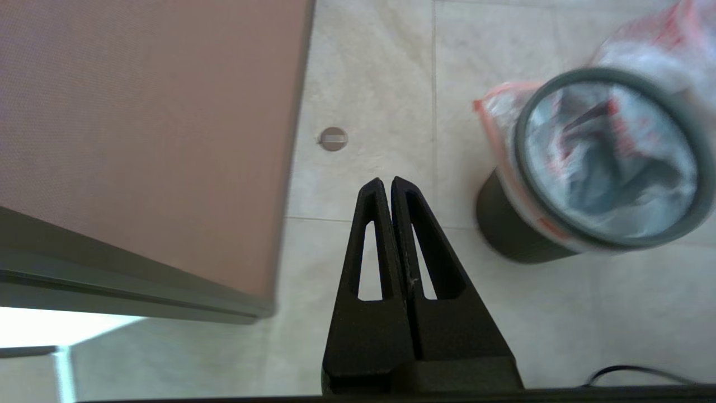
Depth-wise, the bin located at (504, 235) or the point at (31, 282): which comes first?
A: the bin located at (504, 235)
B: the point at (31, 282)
B
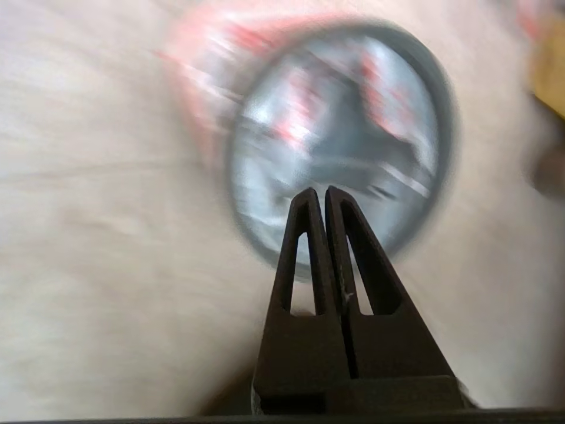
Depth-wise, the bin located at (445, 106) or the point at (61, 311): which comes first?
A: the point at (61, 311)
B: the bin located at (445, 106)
B
